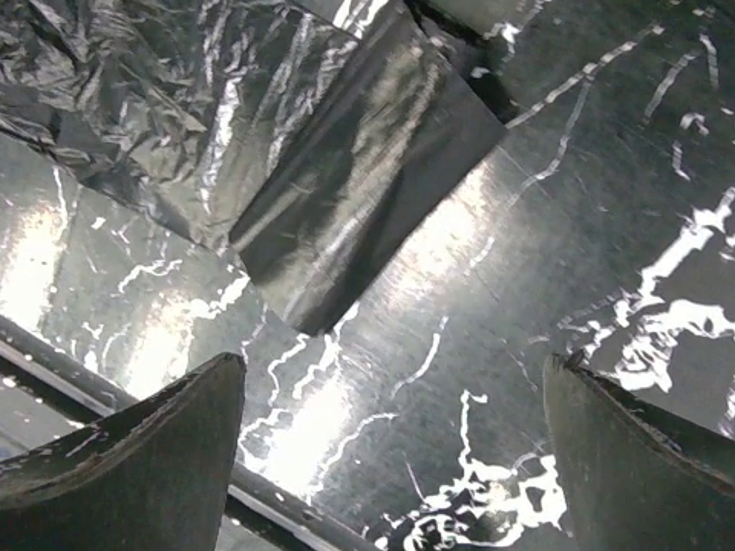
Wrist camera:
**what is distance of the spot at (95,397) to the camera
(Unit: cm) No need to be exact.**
37 centimeters.

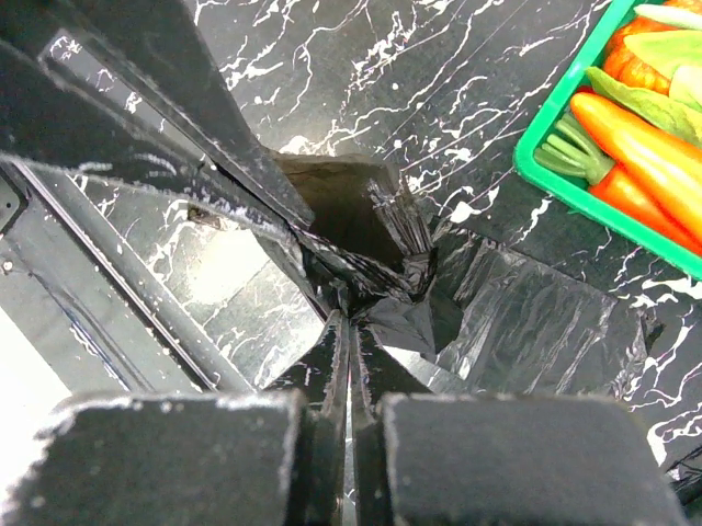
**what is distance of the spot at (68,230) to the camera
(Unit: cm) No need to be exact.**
45 centimeters.

